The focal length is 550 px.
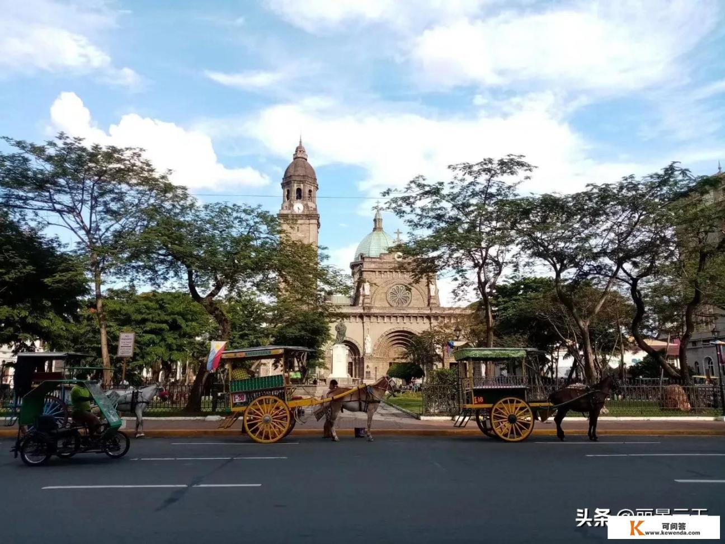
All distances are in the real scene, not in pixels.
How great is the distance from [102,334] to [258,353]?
7722 mm

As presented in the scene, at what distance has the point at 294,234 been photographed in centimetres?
6275

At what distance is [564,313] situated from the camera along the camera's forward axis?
32.5 meters

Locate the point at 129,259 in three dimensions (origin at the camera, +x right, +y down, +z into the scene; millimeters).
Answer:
(-7682, -415, 18219)

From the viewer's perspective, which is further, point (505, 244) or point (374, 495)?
point (505, 244)

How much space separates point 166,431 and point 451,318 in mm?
47547

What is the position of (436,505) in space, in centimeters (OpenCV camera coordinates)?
(88, 277, 657)

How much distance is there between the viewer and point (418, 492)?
724 cm

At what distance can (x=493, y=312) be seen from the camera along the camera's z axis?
126 ft

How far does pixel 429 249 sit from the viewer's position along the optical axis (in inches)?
743

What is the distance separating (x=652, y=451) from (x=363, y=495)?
7.27m

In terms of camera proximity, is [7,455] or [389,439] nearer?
[7,455]

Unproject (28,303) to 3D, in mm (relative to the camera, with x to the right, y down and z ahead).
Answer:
(-13946, 1321, 23094)

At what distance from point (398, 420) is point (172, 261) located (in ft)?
31.2

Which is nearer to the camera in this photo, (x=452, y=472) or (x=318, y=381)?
(x=452, y=472)

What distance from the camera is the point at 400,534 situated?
5.43 metres

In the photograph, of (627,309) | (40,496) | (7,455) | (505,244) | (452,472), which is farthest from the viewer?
(627,309)

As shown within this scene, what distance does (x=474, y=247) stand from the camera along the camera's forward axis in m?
18.3

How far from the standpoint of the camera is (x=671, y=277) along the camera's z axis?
1081 inches

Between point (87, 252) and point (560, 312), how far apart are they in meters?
25.5

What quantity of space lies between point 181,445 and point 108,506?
620 centimetres

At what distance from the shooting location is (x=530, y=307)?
3503 cm

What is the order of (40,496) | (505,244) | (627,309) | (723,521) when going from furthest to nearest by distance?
(627,309)
(505,244)
(40,496)
(723,521)
